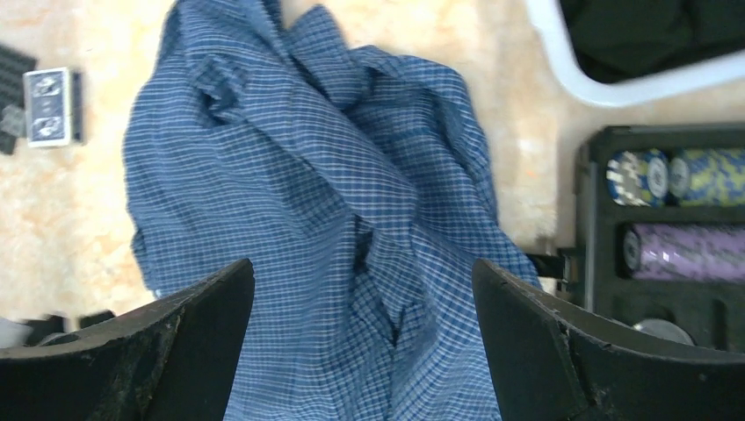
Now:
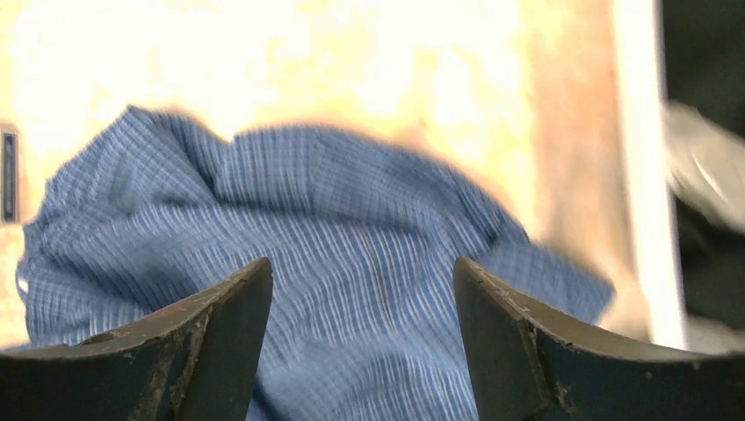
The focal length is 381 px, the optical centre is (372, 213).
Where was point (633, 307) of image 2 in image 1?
[576, 113]
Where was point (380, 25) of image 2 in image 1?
out of view
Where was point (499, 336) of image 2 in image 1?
on the gripper
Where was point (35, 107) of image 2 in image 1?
[94, 49]
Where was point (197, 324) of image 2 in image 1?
on the gripper
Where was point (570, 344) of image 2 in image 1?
on the gripper
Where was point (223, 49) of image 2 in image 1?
out of view
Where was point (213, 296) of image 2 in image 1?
on the gripper
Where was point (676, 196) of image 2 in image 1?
out of view
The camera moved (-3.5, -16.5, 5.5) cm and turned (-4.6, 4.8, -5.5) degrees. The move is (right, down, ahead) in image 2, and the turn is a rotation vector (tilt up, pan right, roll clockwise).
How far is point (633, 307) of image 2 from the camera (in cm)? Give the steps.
Match in image 1: (576, 113)
Lens distortion: small
Without the rotation = (576, 113) rotated by (4.6, -4.8, 5.5) degrees = (550, 103)
Shift in y = 103 - 307 = -204 px
Pixels from centre = 103 - 213 = -110 px
Depth = (focal length · move down - pixels from centre · move ahead) / shift = (381 · (-16.5) - (-110) · 5.5) / (-204) = (-6286.5 - (-605)) / (-204) = -5681.5 / (-204) = 27.9 cm
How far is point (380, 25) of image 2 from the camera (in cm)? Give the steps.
Match in image 1: out of view, so can't triangulate
Depth by eye ≈ 28.7 cm
